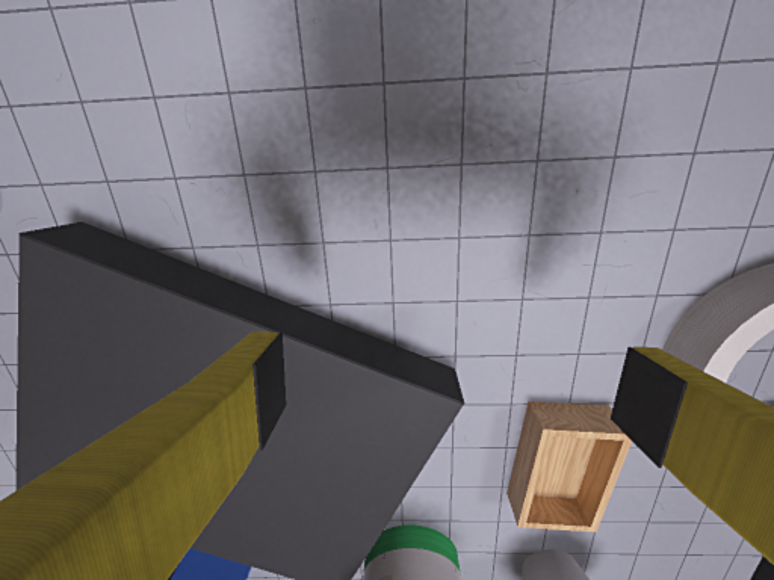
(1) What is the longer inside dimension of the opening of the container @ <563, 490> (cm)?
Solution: 6.5
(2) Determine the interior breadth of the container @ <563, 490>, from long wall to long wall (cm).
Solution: 3.8
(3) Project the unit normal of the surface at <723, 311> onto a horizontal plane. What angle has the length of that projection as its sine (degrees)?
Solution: 90
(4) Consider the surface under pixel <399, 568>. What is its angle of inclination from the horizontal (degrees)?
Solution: 90
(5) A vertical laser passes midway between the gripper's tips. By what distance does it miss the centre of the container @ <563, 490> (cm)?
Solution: 13.4
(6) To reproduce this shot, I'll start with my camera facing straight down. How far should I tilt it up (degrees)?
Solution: 21
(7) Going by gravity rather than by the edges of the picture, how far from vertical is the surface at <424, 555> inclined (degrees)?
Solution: 1
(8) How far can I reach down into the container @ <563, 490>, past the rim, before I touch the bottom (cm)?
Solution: 1.7
